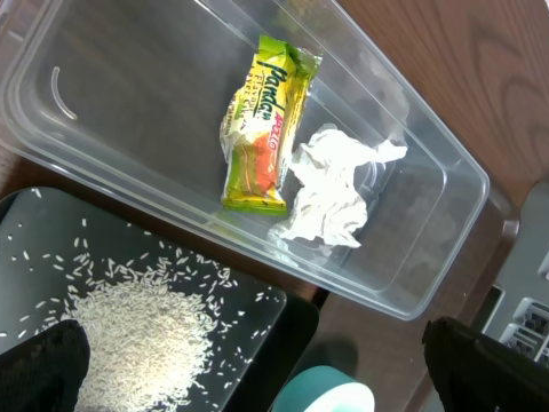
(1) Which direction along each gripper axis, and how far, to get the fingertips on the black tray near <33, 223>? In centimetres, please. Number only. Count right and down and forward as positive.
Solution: [-14.1, 4.2, 13.7]
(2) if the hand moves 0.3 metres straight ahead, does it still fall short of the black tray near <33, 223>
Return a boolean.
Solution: false
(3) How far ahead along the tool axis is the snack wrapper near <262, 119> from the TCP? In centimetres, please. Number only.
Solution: 17.9
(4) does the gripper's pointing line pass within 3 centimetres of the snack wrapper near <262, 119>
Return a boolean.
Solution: true
